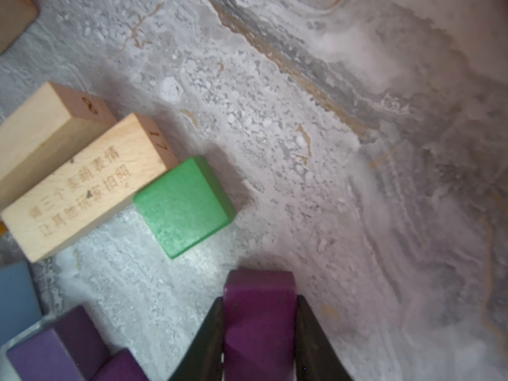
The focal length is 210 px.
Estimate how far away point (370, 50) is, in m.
0.088
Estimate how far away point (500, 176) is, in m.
0.089
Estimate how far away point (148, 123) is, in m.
0.090
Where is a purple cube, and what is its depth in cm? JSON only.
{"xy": [67, 352], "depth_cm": 9.7}
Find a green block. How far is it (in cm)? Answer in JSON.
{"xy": [185, 207], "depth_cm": 8.5}
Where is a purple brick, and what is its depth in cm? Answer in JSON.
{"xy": [259, 297], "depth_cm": 8.5}
